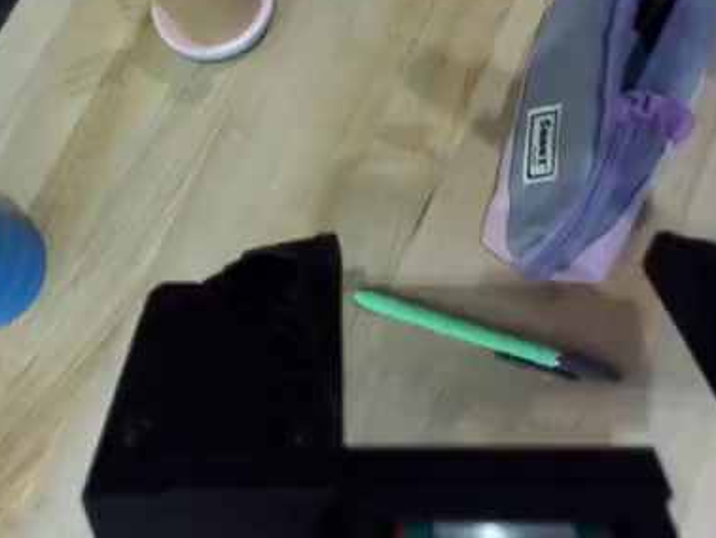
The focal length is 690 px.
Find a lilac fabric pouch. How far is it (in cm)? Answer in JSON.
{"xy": [627, 35], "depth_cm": 32.0}
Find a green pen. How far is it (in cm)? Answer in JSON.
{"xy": [525, 351], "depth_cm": 36.7}
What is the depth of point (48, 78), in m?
0.457
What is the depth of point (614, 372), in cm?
36.2
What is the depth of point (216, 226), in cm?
41.6
